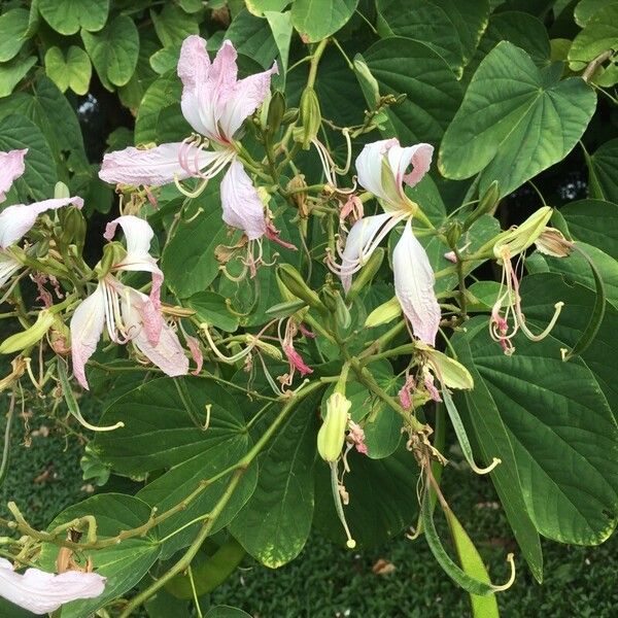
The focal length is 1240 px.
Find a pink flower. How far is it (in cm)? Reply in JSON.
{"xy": [216, 128], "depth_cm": 47.8}
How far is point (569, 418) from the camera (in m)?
0.559
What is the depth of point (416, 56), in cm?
67.1
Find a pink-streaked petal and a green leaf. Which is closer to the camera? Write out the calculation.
Pink-streaked petal: at (416, 286), depth ≈ 45.1 cm
Green leaf: at (283, 491), depth ≈ 58.7 cm
Comparison: 45.1 < 58.7
Closer: pink-streaked petal
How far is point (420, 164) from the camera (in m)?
0.477
